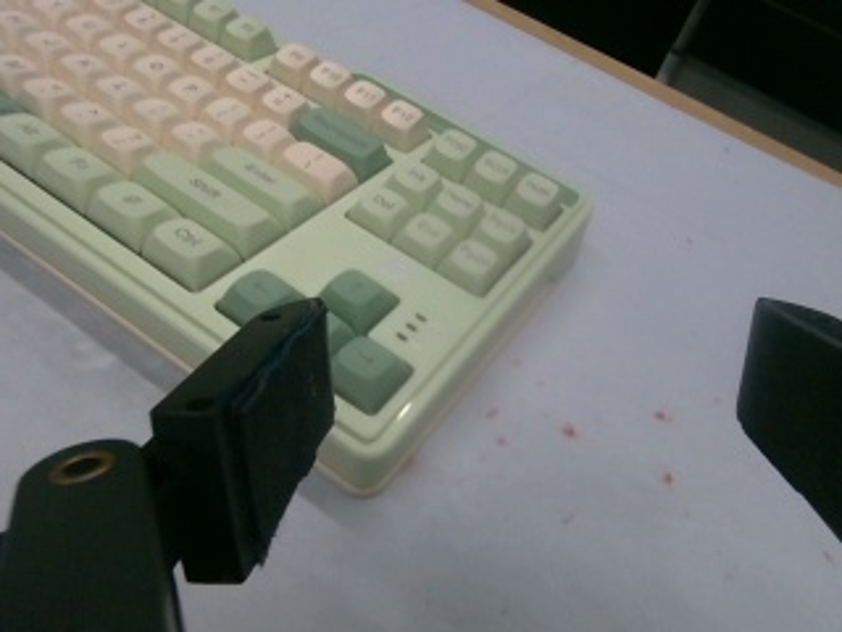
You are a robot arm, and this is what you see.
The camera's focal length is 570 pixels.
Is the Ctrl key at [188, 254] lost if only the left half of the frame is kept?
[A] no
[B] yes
A
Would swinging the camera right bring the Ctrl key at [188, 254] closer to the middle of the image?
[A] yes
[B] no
B
